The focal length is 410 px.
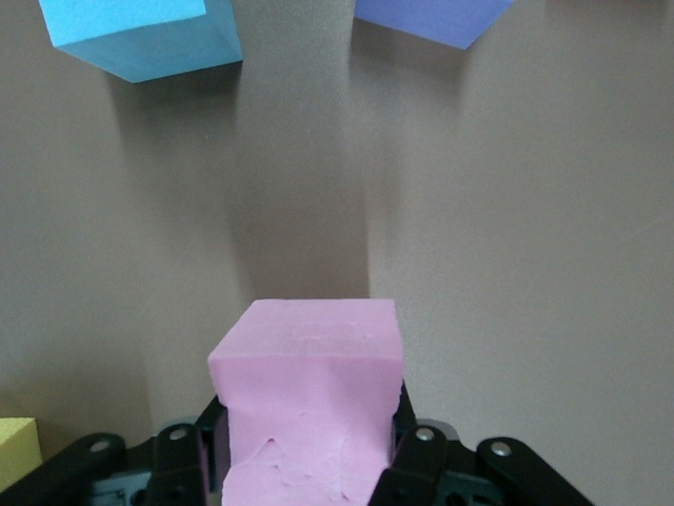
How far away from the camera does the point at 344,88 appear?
0.213 meters

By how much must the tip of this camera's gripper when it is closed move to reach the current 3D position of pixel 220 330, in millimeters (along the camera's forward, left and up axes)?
(74, 59, 20)

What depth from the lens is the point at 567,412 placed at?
24.9 centimetres

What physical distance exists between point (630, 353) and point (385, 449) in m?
0.194

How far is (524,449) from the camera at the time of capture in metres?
0.105

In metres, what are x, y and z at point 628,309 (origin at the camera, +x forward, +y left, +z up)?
(0.236, -0.168, -0.030)

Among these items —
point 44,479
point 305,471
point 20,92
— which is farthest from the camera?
point 20,92

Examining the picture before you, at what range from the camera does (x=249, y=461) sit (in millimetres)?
132

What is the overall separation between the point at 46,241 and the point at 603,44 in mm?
318

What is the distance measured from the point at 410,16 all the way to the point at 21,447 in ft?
1.047

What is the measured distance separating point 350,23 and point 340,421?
188 millimetres

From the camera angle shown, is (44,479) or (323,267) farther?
(323,267)

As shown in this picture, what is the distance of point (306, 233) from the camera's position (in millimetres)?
227

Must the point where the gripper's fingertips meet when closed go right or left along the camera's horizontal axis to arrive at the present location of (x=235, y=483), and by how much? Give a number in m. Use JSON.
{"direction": "left", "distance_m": 0.024}

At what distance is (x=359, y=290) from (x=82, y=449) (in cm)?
15.4

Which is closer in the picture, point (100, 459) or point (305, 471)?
point (100, 459)

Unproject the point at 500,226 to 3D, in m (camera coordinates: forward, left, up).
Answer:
(0.227, -0.089, 0.017)

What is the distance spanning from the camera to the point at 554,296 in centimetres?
23.5

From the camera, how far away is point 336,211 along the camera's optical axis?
225 mm

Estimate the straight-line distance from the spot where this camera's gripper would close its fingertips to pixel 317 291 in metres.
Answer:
0.082

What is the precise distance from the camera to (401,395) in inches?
5.57

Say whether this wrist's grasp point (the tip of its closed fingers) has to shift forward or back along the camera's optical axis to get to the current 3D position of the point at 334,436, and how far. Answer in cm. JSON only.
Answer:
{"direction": "back", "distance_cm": 3.6}

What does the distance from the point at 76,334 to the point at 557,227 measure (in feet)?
0.932

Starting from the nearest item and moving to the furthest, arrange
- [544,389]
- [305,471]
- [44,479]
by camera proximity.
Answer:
[44,479], [305,471], [544,389]

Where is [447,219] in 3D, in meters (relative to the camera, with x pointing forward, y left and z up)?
(0.226, -0.059, 0.021)

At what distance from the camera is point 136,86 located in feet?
0.695
